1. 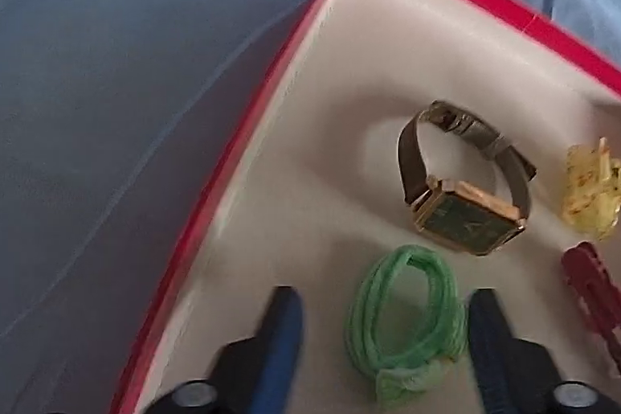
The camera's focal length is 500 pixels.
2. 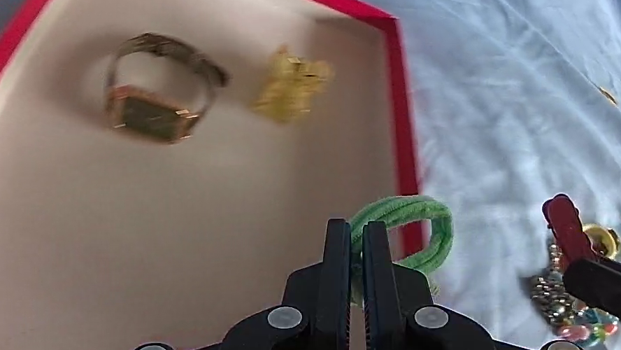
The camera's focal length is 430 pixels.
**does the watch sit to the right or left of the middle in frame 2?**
left

